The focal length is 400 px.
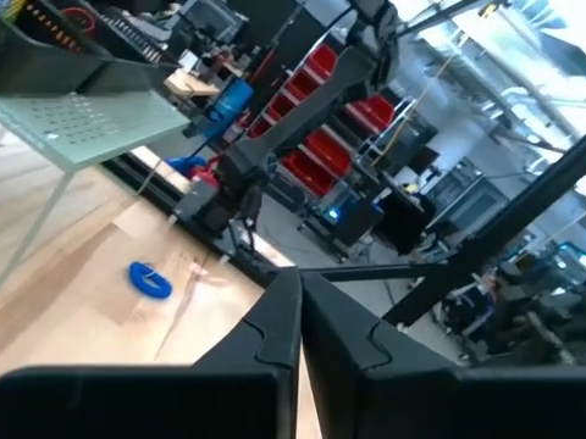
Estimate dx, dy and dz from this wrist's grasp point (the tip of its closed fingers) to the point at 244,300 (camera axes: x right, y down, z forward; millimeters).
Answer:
(-78, 106, 499)

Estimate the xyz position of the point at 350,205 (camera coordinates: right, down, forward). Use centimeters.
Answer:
(55.1, -13.5, 387.9)

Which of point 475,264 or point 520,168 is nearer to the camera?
point 475,264

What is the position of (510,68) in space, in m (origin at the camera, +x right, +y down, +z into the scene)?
(2.044, -1.421, 3.866)

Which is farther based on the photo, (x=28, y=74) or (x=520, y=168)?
(x=520, y=168)

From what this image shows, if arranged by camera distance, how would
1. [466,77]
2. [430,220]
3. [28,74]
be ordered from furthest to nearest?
[466,77] > [430,220] > [28,74]

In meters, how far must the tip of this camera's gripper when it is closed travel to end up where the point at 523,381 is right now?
0.076

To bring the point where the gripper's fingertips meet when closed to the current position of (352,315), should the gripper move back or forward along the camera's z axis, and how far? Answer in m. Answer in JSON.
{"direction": "back", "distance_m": 0.033}

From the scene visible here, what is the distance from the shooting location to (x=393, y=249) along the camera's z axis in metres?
3.998

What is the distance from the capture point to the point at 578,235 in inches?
171.49

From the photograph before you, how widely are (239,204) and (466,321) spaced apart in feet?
14.810

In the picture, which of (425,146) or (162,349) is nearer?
(162,349)

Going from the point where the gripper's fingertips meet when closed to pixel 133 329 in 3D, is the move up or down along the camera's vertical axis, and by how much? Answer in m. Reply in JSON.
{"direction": "down", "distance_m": 0.097}

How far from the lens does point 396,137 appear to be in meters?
4.258

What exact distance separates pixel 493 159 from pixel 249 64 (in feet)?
8.948

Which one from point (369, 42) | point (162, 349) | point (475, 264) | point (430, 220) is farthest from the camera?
point (430, 220)

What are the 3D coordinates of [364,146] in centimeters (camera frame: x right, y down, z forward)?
(70.9, -73.0, 404.8)

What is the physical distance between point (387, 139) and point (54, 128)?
4.205 meters

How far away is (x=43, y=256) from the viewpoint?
0.391 metres

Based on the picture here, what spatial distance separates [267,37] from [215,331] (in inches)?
145.85

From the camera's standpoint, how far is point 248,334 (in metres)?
0.069

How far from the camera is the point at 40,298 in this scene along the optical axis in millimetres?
352

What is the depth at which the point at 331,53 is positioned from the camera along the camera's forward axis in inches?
144.75

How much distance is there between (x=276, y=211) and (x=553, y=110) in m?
2.762

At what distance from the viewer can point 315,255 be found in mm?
3574

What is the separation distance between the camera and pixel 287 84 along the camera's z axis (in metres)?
3.747

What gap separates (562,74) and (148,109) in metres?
4.228
